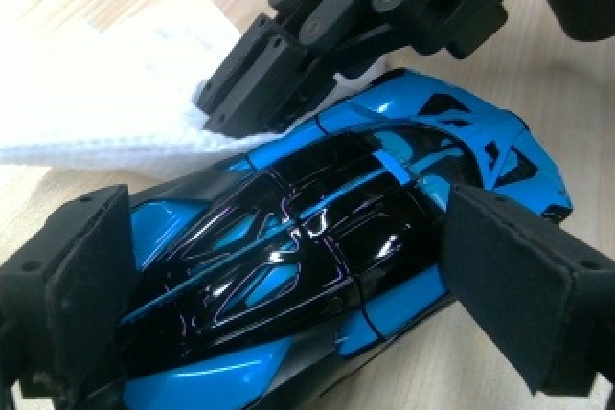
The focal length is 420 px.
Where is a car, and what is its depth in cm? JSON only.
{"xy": [288, 240], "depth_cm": 9.6}
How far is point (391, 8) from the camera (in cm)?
9.3
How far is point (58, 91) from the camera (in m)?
0.168
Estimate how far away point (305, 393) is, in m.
0.089
